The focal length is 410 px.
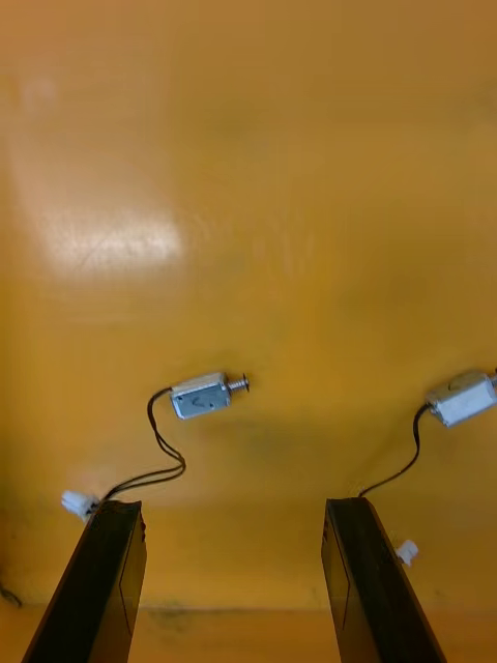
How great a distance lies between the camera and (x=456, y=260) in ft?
0.471

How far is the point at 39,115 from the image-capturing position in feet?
0.467

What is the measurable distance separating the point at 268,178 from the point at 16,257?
3.88 inches

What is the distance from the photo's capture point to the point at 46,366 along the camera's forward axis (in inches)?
6.31

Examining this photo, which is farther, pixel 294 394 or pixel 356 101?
pixel 294 394

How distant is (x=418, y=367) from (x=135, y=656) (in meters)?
0.165

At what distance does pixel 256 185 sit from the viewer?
14.3cm

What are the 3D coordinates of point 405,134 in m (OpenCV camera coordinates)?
(0.057, -0.064, 0.137)

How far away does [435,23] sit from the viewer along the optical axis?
13.0 cm

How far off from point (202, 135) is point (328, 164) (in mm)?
45

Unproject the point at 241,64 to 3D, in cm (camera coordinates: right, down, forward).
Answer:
(0.1, -8.6, 13.6)

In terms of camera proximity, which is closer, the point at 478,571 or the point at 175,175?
the point at 175,175

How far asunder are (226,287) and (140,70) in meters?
0.080

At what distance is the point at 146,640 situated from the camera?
0.170 metres

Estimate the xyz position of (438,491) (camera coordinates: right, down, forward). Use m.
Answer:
(0.080, 0.068, 0.161)

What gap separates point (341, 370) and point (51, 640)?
117 mm

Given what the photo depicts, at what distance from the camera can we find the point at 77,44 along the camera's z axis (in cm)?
13.7

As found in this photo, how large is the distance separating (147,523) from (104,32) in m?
0.187

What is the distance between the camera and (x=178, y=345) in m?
0.156

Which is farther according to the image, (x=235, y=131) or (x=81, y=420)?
(x=81, y=420)

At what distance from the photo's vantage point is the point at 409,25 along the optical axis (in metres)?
0.131
